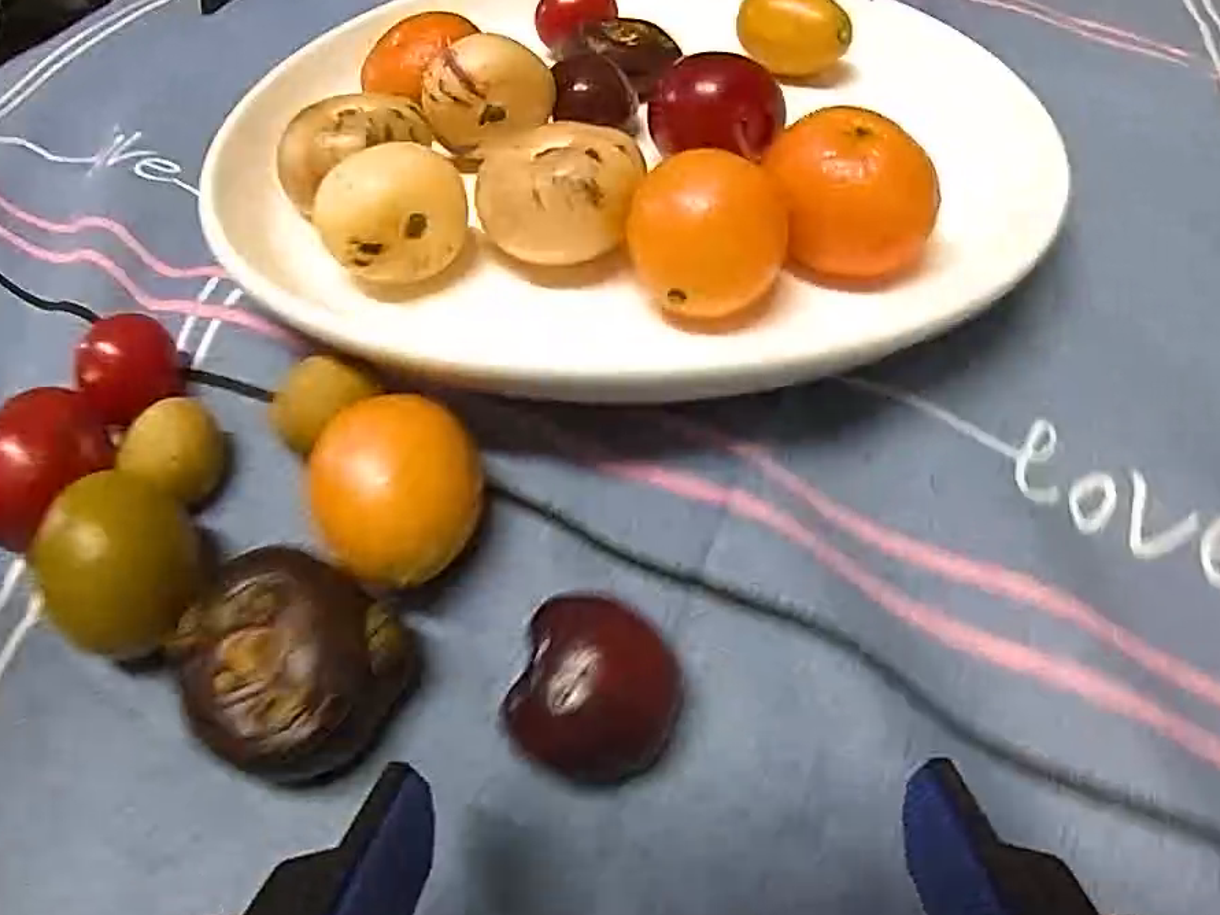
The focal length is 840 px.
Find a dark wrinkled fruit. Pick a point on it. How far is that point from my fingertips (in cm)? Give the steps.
Where the fingertips would meet: at (680, 790), depth ≈ 12.9 cm
Dark wrinkled fruit: at (596, 693), depth ≈ 13.5 cm
Ahead = object depth - fingertip depth = 13.5 - 12.9 = 0.6 cm
Right of the fingertips ≈ -1.4 cm
Down from the fingertips ≈ -1.5 cm
Distance = sqrt(ahead^2 + right^2 + down^2) = sqrt(0.6^2 + (-1.4)^2 + (-1.5)^2) = 2.1 cm
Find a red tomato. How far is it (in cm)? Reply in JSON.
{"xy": [40, 439], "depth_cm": 15.2}
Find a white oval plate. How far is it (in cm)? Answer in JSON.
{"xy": [993, 242], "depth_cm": 19.4}
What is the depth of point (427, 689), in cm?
15.6
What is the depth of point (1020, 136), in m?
0.217
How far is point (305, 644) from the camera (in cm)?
13.8
